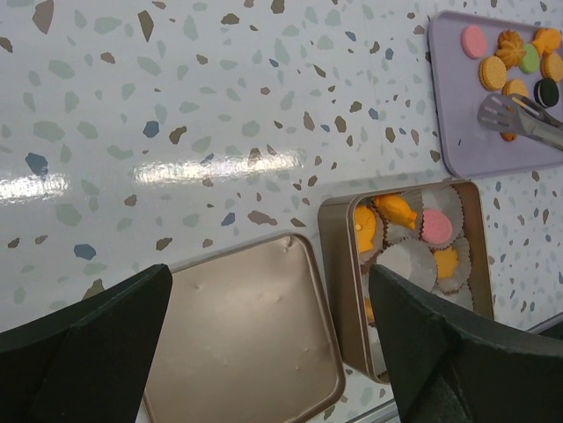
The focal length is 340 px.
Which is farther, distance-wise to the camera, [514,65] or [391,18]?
[514,65]

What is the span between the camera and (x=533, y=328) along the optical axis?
0.52 meters

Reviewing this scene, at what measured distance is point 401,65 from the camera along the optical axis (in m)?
0.42

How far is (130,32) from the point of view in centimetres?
28.9

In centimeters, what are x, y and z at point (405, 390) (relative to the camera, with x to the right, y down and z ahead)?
(3.7, 5.4, 10.4)

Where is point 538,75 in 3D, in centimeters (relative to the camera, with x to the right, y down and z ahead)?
(40.0, -22.1, 53.9)

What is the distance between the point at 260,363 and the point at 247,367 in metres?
0.01

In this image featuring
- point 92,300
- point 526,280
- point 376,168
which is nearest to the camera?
point 92,300

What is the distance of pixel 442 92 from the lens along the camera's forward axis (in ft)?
1.47

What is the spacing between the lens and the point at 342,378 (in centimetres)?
36.3

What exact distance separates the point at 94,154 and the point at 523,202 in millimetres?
574

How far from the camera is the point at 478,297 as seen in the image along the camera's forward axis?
0.41 m

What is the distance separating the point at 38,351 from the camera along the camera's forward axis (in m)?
0.07

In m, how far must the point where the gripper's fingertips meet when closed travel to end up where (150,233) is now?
0.18

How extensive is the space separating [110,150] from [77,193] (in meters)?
0.04

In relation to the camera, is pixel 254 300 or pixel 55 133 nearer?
pixel 55 133

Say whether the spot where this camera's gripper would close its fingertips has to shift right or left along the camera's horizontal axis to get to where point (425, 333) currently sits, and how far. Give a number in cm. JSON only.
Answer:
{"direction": "right", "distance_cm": 4.5}

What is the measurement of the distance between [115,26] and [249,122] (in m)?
0.14

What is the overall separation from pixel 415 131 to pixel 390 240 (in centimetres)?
15.2

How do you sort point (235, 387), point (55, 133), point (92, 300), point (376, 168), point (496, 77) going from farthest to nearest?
1. point (496, 77)
2. point (376, 168)
3. point (235, 387)
4. point (55, 133)
5. point (92, 300)

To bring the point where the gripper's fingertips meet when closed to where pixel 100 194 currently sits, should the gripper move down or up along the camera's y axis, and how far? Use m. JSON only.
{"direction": "up", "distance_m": 0.041}

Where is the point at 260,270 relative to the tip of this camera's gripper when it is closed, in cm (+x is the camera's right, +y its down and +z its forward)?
(-1.7, 2.9, 18.3)

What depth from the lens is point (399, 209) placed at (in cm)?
35.6

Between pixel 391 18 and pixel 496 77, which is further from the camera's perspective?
pixel 496 77

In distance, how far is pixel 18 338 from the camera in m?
0.07

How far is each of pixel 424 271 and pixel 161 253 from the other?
0.29 metres

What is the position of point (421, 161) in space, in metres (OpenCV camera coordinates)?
(0.169, -0.066, 0.430)
